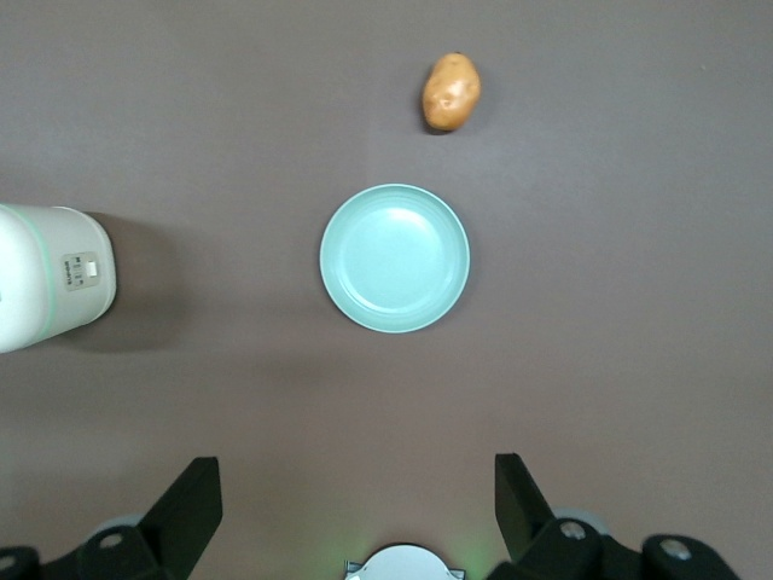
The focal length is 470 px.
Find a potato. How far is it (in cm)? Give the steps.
Location: (451, 91)
Edge pixels: (433, 128), (468, 58)
Apparent span = √((468 - 433)² + (128 - 58)²) = 78 px
Physical span ≈ 9.1 cm
Distance from the camera = focal length · physical span / apparent span = 470 · 9.1 / 78 = 54.8 cm
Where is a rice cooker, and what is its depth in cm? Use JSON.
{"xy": [48, 290], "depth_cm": 50.0}
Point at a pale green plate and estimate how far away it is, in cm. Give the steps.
Location: (395, 256)
Edge pixels: (319, 258), (470, 258)
Apparent span = 470 - 319 = 151 px
Physical span ≈ 20.1 cm
Distance from the camera = focal length · physical span / apparent span = 470 · 20.1 / 151 = 62.6 cm
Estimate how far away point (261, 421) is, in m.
0.679
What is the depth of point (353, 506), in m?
0.700
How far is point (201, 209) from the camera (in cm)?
63.4
